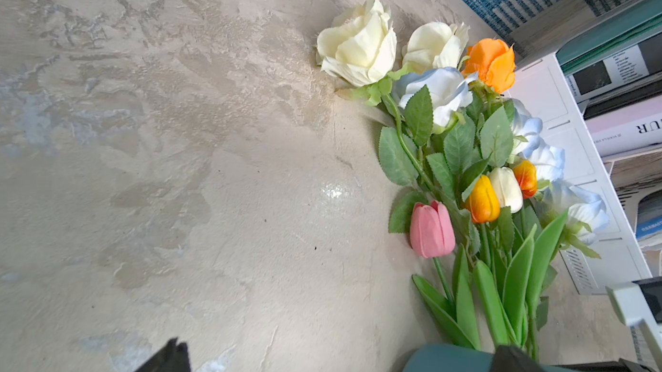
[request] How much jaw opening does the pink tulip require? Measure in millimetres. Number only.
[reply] 34
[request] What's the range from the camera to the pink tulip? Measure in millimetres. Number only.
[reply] 265
